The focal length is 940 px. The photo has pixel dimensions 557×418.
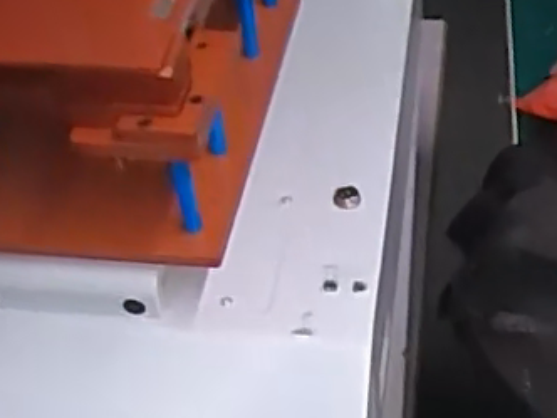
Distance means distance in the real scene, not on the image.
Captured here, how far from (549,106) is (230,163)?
0.21 metres

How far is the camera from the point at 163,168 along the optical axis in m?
0.53

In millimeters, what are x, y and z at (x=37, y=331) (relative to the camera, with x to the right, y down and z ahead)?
(-139, 71, 568)

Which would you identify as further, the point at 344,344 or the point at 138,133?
the point at 344,344

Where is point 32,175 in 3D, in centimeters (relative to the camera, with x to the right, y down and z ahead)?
(-13.9, -2.0, 55.2)

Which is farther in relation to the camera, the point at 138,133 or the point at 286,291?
the point at 286,291

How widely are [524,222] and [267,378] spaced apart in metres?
0.17

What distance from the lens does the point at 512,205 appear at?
531 millimetres

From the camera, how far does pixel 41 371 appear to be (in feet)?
1.86

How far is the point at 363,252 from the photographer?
22.73 inches

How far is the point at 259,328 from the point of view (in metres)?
0.55

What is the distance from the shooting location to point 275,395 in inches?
21.18

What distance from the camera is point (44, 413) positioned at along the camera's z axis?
567 mm

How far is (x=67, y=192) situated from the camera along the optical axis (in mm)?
554

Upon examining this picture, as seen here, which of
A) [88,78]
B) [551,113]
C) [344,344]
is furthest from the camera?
[551,113]

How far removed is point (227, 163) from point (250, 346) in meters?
0.11

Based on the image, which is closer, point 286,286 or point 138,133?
point 138,133

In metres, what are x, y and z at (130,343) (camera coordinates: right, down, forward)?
(-0.085, 0.078, 0.559)

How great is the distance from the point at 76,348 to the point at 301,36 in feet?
1.32

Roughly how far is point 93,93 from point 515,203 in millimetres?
242

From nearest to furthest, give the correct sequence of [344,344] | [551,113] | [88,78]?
[88,78] < [344,344] < [551,113]

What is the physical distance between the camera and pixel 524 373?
47.4 centimetres

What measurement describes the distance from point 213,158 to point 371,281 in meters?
0.12
